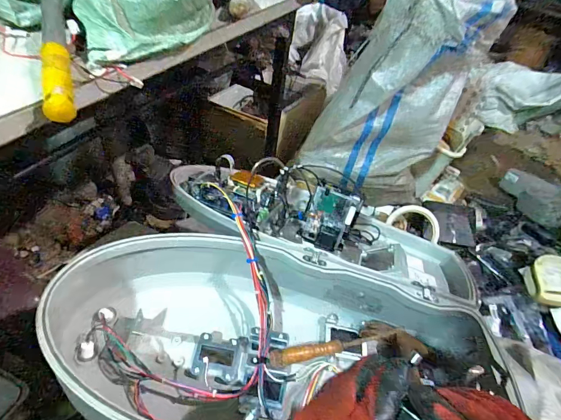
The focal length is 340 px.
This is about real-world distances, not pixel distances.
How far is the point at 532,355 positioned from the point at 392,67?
26.59 inches

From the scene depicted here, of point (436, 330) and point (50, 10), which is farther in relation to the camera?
point (436, 330)

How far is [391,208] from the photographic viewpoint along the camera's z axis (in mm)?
1198

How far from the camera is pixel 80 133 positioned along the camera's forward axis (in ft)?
3.581

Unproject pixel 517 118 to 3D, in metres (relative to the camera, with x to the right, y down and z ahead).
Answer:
(1.165, -0.453, 1.727)

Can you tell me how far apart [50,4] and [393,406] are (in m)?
0.592

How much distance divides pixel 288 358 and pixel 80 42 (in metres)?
0.516

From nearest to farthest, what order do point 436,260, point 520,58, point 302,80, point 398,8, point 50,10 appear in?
point 50,10 < point 436,260 < point 398,8 < point 302,80 < point 520,58

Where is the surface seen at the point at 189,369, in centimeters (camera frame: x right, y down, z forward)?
(-13.1, 22.9, 48.4)

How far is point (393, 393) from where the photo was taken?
0.928 ft

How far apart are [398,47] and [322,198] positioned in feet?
1.550

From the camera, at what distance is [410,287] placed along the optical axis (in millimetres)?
529

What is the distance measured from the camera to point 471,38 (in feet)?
2.520

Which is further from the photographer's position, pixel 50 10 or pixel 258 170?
pixel 258 170

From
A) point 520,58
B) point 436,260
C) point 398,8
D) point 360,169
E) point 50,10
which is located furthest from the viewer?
point 520,58

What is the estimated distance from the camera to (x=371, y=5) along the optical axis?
4.614 feet

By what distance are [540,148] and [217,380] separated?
170.9 cm

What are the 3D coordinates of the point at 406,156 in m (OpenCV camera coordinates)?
(0.380, -0.162, 1.047)

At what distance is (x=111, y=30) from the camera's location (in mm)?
432

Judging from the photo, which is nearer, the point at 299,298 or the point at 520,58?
the point at 299,298

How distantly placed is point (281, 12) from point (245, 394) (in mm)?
721

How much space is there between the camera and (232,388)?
0.490 meters

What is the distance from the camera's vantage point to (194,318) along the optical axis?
1.855ft
